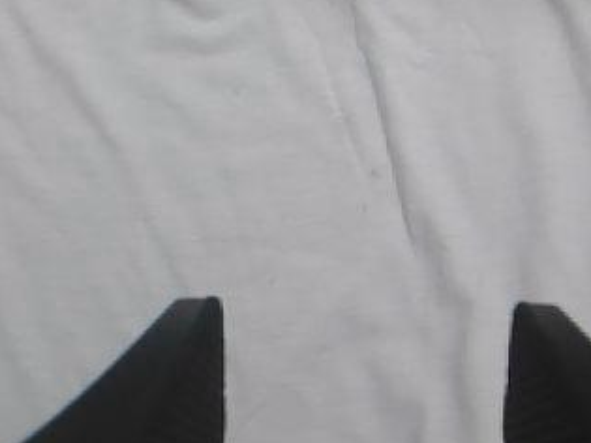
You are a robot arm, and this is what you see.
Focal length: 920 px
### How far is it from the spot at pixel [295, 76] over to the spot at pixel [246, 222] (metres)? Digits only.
0.066

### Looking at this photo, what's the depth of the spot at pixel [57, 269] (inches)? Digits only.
16.2

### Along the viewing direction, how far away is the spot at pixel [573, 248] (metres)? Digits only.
0.357

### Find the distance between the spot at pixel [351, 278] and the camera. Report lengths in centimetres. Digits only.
37.7

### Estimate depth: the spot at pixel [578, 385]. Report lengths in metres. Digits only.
0.096

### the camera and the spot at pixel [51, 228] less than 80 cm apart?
Yes

